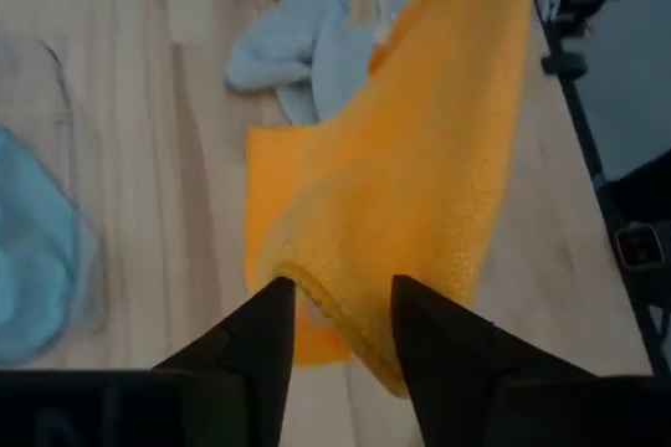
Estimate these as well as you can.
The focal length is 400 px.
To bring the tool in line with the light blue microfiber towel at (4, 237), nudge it left.
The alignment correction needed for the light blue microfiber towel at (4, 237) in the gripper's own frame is 28.0 cm to the left and 7.1 cm down.
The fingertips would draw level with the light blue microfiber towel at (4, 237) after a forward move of 22.4 cm.
